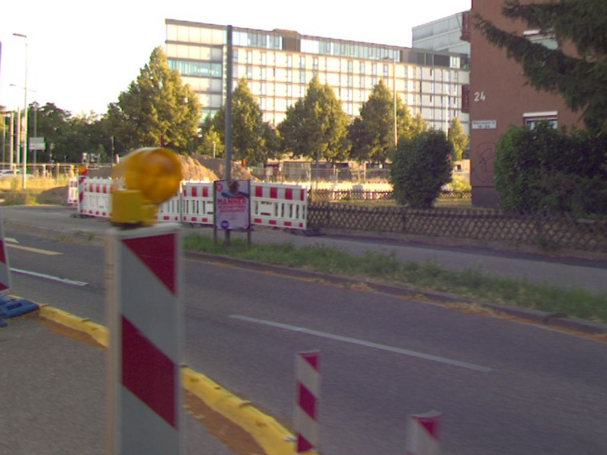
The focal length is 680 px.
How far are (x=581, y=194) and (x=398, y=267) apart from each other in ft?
15.2

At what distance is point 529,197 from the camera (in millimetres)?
17205

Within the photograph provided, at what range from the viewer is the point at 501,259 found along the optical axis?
1111 cm

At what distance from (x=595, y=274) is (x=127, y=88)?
7014cm

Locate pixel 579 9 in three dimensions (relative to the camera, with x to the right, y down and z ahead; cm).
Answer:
(583, -447, 1376)

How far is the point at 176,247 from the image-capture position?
1304cm

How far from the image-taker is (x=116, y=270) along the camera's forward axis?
36.6 ft

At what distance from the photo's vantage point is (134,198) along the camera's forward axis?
1809 cm

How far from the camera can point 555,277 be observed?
9.37 meters

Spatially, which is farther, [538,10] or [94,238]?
[94,238]

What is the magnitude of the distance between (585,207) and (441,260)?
311 cm

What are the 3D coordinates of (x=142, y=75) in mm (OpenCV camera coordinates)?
(-17918, -16497, 76372)

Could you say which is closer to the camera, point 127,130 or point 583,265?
point 583,265

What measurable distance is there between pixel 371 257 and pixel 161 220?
8479mm

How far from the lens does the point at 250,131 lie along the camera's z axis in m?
79.2

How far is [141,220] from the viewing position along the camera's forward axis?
58.8 ft

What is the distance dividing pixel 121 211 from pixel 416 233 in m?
8.28

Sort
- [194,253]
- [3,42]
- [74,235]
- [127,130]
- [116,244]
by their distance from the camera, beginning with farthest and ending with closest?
[127,130], [74,235], [116,244], [194,253], [3,42]

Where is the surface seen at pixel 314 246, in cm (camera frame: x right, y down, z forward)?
(22, 35, 1344)

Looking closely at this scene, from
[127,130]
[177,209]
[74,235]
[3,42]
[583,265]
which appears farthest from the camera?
[127,130]

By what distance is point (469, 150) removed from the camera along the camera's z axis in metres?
24.3

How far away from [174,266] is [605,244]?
7646mm

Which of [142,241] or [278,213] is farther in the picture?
[278,213]
